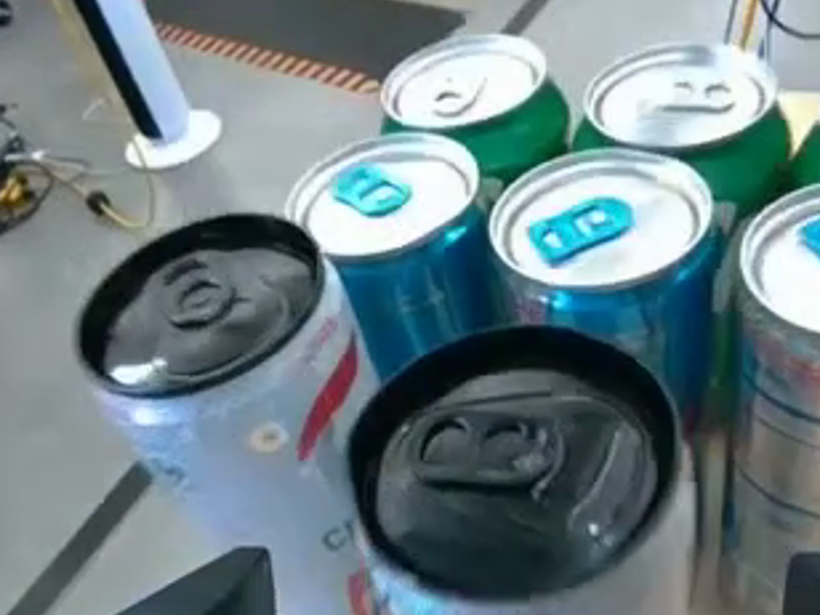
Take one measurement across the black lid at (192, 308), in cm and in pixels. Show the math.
Actual size ≈ 5.2 cm
Edge pixels: (87, 361), (313, 248)
Size in pixels = √((313 − 87)² + (361 − 248)²) = 253 px
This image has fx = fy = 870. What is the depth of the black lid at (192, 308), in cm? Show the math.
Depth = focal length × actual size ÷ size in pixels = 870 × 5.2 ÷ 253 = 17.9 cm
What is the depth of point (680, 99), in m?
0.245
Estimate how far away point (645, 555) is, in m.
0.136
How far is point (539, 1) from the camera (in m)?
2.685
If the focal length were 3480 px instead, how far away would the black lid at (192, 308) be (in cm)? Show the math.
Depth = focal length × actual size ÷ size in pixels = 3480 × 5.2 ÷ 253 = 71.5 cm
